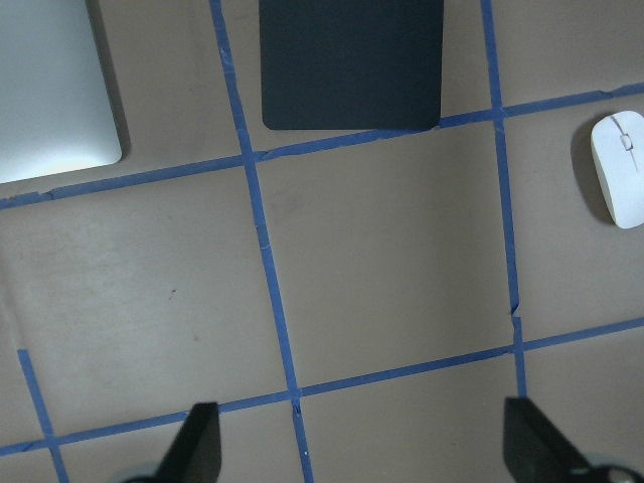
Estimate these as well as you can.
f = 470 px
If I'm the end effector, what's the offset to the mouse from my fingertips?
A. right: 26.3 centimeters, down: 13.2 centimeters, forward: 28.7 centimeters
B. left: 26.3 centimeters, down: 13.2 centimeters, forward: 28.7 centimeters
C. right: 26.3 centimeters, up: 13.2 centimeters, forward: 28.7 centimeters
D. left: 26.3 centimeters, up: 13.2 centimeters, forward: 28.7 centimeters
=> C
